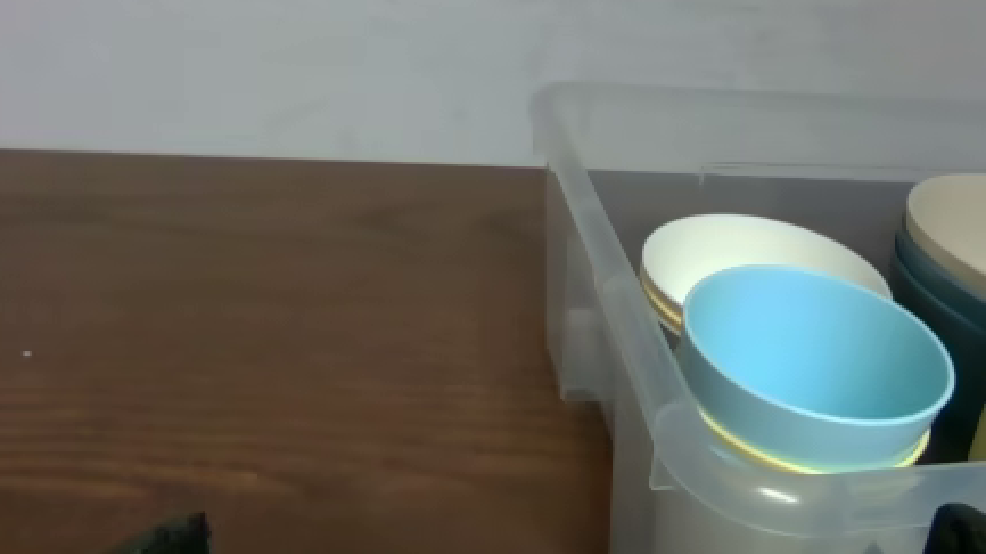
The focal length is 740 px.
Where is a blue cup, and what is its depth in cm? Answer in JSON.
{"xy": [814, 359], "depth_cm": 24.3}
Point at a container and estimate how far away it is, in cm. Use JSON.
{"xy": [604, 308], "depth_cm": 20.8}
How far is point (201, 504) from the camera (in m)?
0.300
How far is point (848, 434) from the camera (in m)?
0.186
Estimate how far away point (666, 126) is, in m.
0.392
